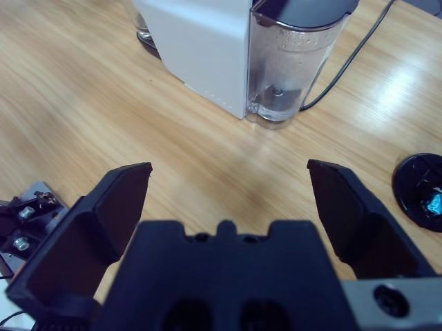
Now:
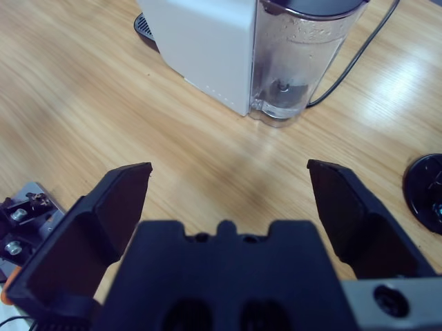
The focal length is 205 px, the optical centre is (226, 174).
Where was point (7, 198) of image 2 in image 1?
[14, 198]
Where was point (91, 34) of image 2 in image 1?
[96, 42]
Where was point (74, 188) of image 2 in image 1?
[80, 187]
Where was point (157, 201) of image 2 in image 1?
[161, 200]
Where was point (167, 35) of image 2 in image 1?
[169, 44]
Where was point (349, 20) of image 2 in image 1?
[333, 31]
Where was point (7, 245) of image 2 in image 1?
[16, 241]
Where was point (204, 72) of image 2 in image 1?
[203, 78]
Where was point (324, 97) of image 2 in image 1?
[317, 101]
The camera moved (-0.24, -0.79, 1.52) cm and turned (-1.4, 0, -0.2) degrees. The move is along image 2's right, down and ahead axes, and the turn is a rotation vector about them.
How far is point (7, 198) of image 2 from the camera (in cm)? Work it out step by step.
In image 1: (14, 198)
Lens distortion: too large to triangulate
Depth by eye ≈ 28.2 cm
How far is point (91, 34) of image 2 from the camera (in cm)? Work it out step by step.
In image 1: (96, 42)
Lens distortion: small
With the camera's turn undone = (96, 42) rotated by (1.4, 0, 0.2) degrees = (94, 34)
Shift in x = 94 − 91 = 3 px, too small to triangulate
Depth by eye ≈ 38.5 cm
